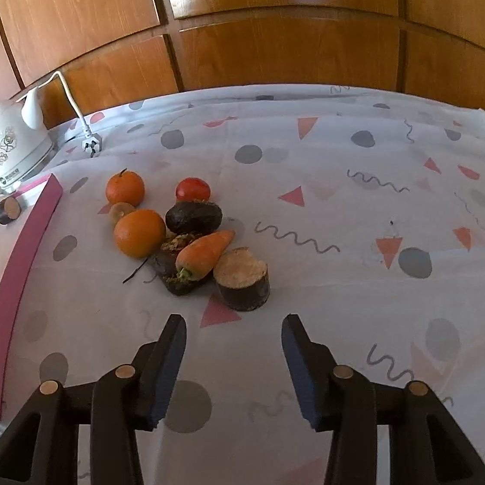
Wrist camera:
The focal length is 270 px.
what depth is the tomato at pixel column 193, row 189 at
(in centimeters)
22.0 cm, roughly.
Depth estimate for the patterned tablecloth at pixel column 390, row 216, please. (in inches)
I'd say 7.7 in.
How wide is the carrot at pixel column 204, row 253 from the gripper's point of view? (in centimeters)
1.9 cm wide.
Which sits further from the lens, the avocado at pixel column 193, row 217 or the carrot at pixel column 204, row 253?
The avocado is more distant.
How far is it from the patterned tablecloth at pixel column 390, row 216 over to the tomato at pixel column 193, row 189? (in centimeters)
Looks like 17.0 cm.
